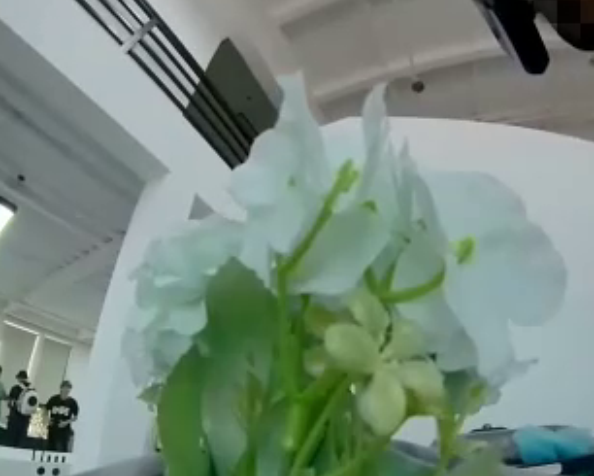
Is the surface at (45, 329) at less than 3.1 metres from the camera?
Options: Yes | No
No

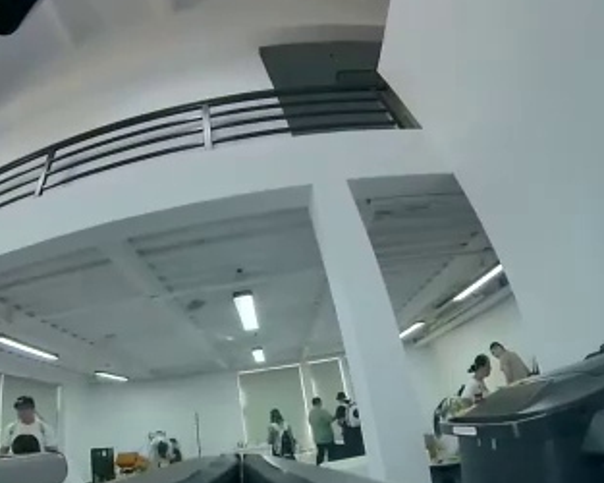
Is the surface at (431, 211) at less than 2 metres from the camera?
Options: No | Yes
No

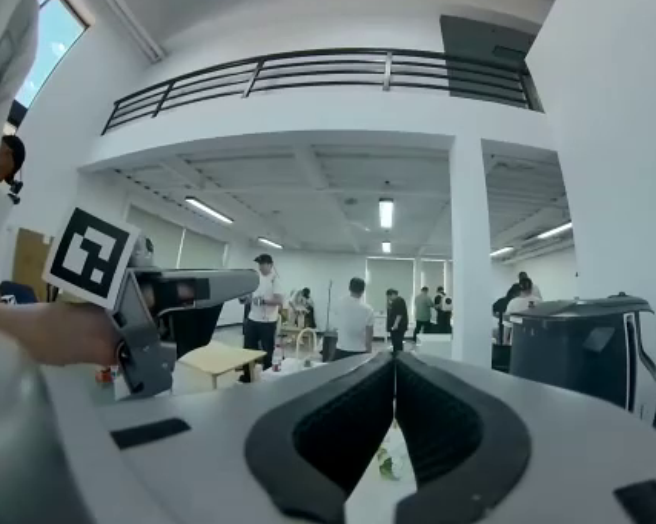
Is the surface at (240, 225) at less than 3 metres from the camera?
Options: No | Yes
No

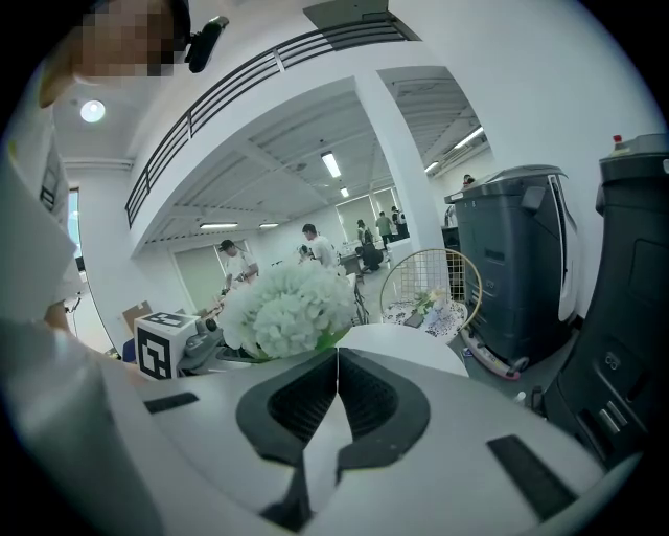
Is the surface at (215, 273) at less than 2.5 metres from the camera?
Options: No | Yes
No

